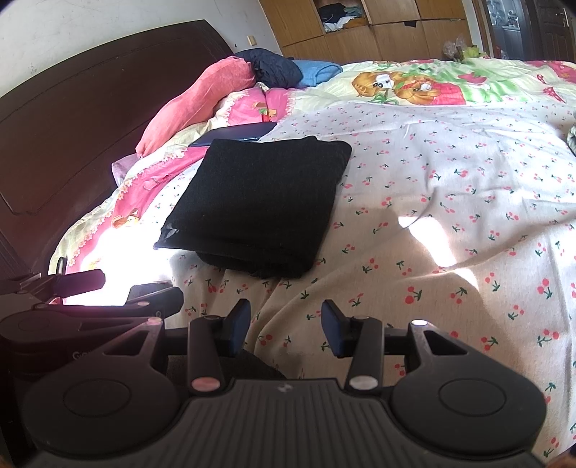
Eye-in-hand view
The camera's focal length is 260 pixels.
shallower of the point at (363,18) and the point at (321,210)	the point at (321,210)
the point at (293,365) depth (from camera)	19.2 cm
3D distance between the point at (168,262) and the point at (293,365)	24.7 cm
